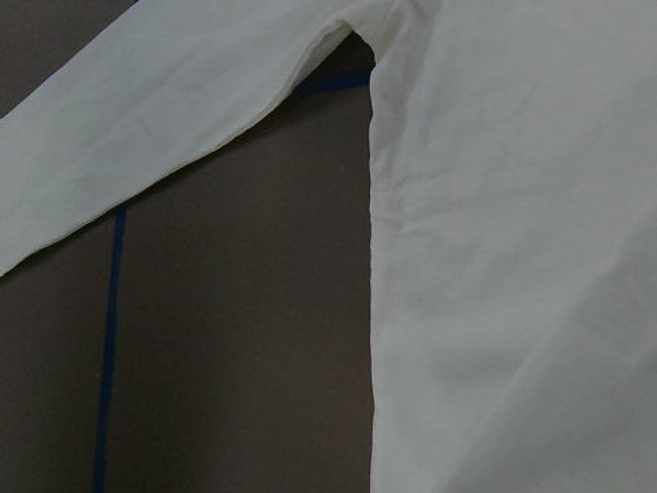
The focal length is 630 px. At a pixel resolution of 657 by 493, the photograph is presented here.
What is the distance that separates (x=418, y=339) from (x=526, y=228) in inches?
3.06

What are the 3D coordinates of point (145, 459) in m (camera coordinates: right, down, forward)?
(-0.114, 0.133, 0.394)

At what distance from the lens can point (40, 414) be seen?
1.457 ft

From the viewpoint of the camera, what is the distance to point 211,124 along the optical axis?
41.3 centimetres

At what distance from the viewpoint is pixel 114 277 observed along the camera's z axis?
0.433 m

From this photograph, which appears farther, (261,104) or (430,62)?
(261,104)

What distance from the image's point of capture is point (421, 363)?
1.048ft

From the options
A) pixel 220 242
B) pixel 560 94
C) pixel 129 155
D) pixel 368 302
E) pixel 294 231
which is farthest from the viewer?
pixel 129 155

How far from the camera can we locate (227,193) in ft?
1.310

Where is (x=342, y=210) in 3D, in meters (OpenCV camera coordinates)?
(0.008, -0.020, 0.359)

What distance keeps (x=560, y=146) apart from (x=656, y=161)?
44 mm

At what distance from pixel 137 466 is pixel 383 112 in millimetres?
263

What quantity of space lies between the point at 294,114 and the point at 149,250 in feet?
0.435

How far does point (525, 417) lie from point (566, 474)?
2.5 centimetres

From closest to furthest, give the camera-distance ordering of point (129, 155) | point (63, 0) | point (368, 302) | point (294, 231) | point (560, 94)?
1. point (560, 94)
2. point (368, 302)
3. point (294, 231)
4. point (129, 155)
5. point (63, 0)

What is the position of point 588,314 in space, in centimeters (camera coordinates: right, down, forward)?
(9.8, 2.6, 23.5)

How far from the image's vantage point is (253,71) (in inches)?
15.83

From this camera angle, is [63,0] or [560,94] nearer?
[560,94]

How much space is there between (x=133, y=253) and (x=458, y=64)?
0.791 ft

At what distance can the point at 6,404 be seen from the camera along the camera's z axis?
0.462 meters

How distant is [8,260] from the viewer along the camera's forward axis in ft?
1.583

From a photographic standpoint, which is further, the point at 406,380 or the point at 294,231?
the point at 294,231

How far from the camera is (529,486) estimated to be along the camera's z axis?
0.694 ft
